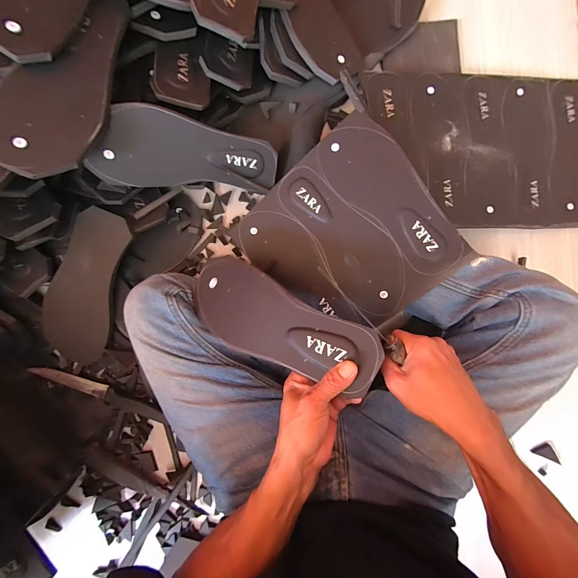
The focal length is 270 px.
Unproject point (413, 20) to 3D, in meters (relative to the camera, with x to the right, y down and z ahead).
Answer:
(0.210, -0.453, 0.461)

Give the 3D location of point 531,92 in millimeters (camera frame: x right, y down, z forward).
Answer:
(423, -343, 478)

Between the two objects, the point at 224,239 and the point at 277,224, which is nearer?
the point at 277,224

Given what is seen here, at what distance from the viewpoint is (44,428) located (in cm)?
44.4

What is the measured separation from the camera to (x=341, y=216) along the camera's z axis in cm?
40.7

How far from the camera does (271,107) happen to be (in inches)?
17.77

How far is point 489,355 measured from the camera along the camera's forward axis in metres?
0.343

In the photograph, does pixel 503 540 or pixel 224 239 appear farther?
pixel 224 239

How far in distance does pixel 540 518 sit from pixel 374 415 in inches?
6.81

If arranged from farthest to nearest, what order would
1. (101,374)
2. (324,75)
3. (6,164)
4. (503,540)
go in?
(101,374), (324,75), (6,164), (503,540)

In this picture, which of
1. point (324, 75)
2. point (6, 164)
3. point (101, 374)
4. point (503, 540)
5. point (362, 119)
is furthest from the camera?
point (101, 374)

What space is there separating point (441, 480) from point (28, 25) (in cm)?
72.5

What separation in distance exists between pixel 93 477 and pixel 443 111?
0.882 metres

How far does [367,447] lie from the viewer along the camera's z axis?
0.364 meters

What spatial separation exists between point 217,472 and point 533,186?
0.674 meters

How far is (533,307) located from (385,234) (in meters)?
0.193

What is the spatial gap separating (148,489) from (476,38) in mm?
1006

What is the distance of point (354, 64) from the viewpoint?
0.444m

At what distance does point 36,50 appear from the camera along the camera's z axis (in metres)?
0.299

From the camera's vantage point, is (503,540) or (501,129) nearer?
(503,540)

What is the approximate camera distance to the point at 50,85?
1.021ft

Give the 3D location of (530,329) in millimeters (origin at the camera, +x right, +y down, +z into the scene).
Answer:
(287, 49, 326)

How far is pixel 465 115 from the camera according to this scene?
1.501 feet
